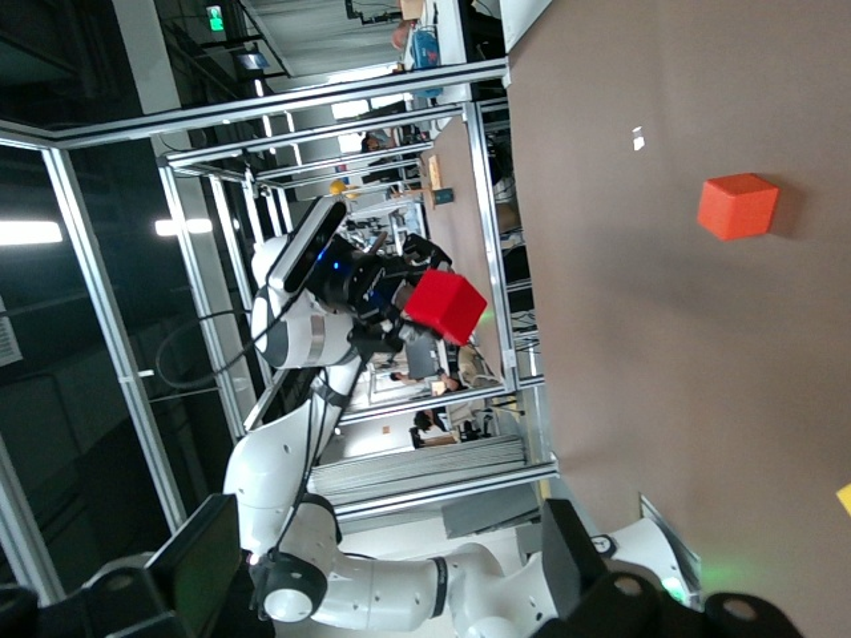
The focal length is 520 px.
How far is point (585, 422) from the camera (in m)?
1.244
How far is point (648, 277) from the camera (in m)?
0.799
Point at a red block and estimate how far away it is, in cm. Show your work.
Pixel: (737, 202)
Edge pixels: (738, 174), (738, 237)
Span in pixels = 237 − 174 = 63 px
Physical span ≈ 6.5 cm
Distance from the camera = focal length × physical span / span in pixels = 520 × 6.5 / 63 = 53.7 cm
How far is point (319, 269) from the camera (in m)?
0.528
